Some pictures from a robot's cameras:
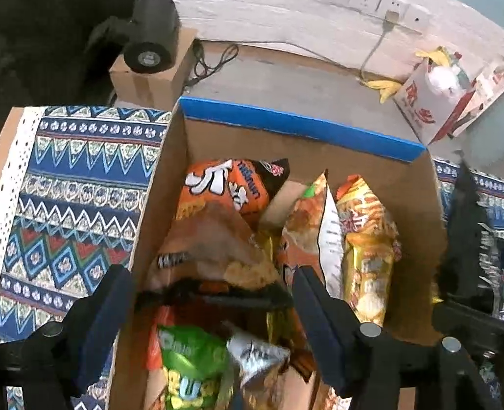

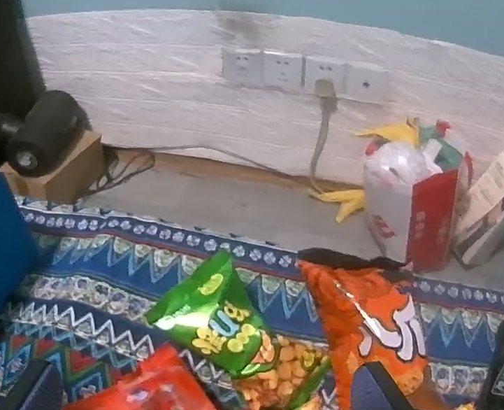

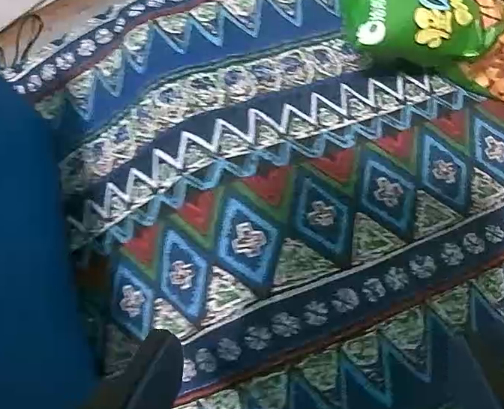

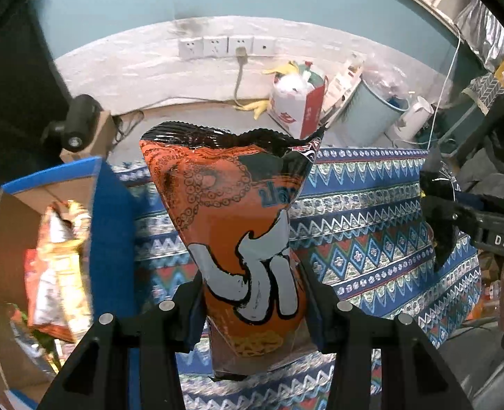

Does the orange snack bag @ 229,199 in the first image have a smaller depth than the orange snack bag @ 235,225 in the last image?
nope
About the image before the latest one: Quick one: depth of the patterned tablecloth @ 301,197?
21.4 centimeters
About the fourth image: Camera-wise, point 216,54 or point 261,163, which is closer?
point 261,163
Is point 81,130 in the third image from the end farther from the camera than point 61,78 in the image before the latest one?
yep
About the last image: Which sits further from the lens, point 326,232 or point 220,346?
point 326,232
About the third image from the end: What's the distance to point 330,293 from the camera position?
28.6 centimeters
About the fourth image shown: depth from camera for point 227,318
8.4 centimeters
